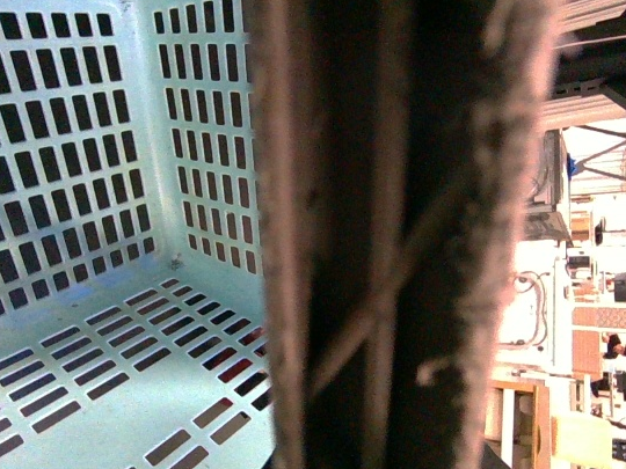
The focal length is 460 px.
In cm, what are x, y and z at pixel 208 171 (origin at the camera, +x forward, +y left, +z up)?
(31.5, 7.1, 4.2)

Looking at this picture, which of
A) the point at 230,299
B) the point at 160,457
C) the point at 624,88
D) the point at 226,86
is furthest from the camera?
the point at 624,88

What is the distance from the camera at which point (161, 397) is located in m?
0.264

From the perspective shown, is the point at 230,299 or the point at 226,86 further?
the point at 230,299

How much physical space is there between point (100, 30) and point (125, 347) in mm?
198

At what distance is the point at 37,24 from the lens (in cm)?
26.4

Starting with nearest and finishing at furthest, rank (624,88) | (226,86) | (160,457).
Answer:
(160,457) → (226,86) → (624,88)

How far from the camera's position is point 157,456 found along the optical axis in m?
0.233

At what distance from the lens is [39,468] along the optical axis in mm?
225

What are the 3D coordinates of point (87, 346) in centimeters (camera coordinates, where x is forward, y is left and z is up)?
(29.2, 14.4, -7.2)

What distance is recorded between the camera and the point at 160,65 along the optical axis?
30.8 centimetres

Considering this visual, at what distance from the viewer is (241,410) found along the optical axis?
0.257 meters

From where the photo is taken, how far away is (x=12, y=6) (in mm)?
253

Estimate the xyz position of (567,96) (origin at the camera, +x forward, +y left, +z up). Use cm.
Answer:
(72.2, -39.7, 21.5)

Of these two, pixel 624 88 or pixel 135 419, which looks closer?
pixel 135 419

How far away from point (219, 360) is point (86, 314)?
10.4 cm

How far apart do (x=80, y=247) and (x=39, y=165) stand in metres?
0.061

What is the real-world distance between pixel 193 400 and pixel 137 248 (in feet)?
0.444

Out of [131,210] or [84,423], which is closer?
[84,423]

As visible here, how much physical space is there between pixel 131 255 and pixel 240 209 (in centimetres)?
10.2

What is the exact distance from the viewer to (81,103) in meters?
0.291

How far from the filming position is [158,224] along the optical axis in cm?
35.5

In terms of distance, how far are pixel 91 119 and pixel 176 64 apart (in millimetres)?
65
